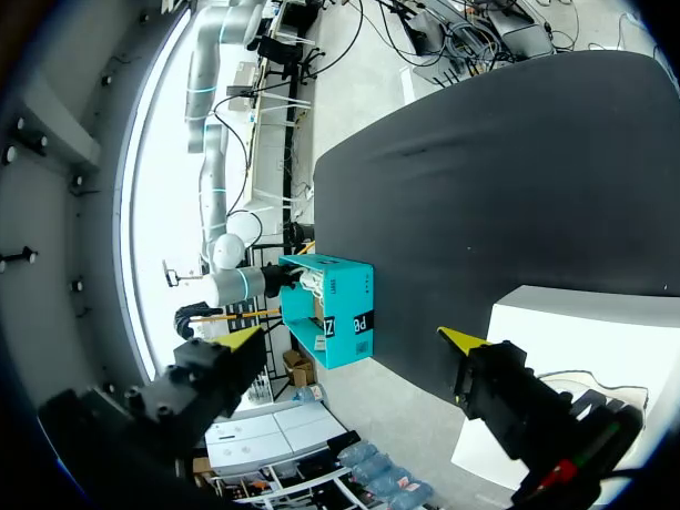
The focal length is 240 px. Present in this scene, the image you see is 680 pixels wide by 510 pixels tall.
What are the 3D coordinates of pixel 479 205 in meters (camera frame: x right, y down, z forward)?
(0.250, -0.087, 0.358)

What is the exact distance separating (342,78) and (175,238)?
9.489 ft

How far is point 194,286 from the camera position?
274.7 cm

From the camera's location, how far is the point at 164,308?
2534 mm

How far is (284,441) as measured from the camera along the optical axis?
87.41 inches

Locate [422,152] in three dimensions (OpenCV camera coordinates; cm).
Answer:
(18.0, -22.7, 45.8)

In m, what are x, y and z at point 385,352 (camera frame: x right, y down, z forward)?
(0.128, 0.279, 0.619)

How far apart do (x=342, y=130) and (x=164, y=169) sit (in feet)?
8.07

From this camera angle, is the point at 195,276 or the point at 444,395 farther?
the point at 195,276

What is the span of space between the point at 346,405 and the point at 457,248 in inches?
110.20

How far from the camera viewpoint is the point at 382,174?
58.1cm

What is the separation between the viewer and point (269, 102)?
3.04m

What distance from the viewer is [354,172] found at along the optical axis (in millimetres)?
689

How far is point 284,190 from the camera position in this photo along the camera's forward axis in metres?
3.49

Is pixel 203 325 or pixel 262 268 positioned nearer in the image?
pixel 262 268

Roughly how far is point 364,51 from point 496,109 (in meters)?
2.30

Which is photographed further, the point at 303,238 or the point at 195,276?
the point at 303,238

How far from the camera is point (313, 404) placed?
3041 mm

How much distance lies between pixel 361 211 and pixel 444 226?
0.29 m

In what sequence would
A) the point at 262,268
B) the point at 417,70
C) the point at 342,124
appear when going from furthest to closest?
1. the point at 342,124
2. the point at 417,70
3. the point at 262,268

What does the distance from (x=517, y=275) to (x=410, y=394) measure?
166.3 centimetres

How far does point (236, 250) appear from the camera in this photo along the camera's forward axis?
2.069 ft

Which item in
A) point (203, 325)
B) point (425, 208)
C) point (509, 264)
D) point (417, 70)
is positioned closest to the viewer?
point (509, 264)
